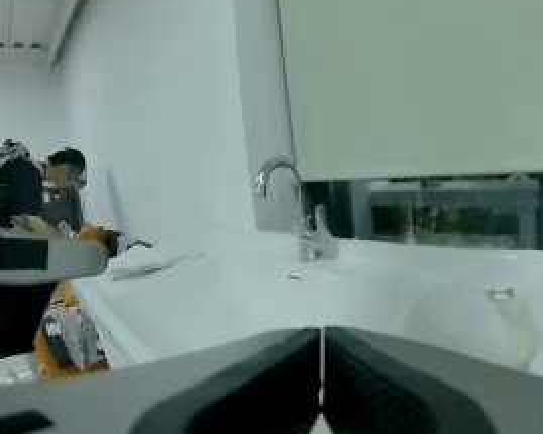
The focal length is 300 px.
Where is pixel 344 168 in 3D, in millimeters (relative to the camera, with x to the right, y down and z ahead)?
(217, -144, 886)

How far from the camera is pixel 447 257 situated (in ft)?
1.758

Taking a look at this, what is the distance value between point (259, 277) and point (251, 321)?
113 millimetres

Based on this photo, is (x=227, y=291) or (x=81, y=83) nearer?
(x=227, y=291)

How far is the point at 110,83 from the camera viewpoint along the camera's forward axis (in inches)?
69.40

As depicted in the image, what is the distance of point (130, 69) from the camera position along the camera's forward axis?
1487 millimetres

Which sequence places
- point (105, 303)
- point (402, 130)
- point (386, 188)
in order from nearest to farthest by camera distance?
point (105, 303) → point (402, 130) → point (386, 188)

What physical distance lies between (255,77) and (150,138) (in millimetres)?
731

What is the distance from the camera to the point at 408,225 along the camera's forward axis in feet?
4.638

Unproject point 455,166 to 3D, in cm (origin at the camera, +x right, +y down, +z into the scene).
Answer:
(44.4, -11.5, 64.5)

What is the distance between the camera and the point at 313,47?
0.853 meters

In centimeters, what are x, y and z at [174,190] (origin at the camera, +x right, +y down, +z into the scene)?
(-42.5, -10.8, 132.8)

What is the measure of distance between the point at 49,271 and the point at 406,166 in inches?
30.12

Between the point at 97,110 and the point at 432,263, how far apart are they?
233.4cm

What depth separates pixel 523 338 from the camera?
0.833 feet

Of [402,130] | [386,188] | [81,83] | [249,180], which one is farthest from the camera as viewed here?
[81,83]

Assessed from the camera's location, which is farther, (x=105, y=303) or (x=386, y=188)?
(x=386, y=188)

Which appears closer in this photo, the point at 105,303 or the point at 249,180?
the point at 105,303

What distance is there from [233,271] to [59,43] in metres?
3.603

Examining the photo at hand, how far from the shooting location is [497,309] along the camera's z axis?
0.281 m

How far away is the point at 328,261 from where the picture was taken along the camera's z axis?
71.7 centimetres

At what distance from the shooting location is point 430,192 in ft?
4.270

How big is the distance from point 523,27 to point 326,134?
2.017 feet
